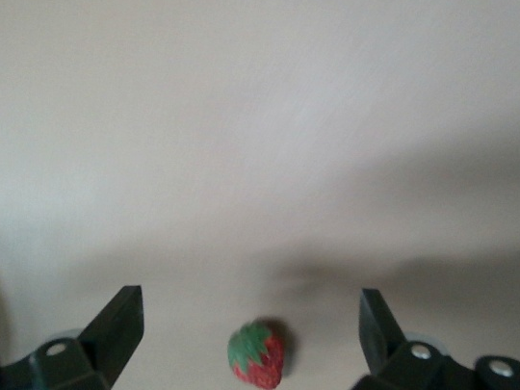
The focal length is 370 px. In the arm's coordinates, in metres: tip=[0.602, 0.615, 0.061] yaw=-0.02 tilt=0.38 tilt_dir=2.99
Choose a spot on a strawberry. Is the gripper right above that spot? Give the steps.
Strawberry: at (255, 351)
Where the gripper would land: (299, 252)
Gap right in the image ≈ -0.022 m
Gap up in the image ≈ -0.056 m
Image right, in the arm's axes = (cos(yaw), sin(yaw)) = (cos(-0.02), sin(-0.02)) = (1.000, -0.020)
Image up, in the arm's axes = (-sin(yaw), cos(yaw)) = (0.020, 1.000)
Move = gap right × image right + gap up × image up = -0.022 × (1.000, -0.020) + (-0.056) × (0.020, 1.000) = (-0.023, -0.056) m
New position = tip + move = (0.602, 0.615) + (-0.023, -0.056) = (0.579, 0.559) m
Distance to move = √((-0.023)² + (-0.056)²) = 0.061 m
Lined up (within 0.02 m)? 0.061 ≥ 0.02, so no
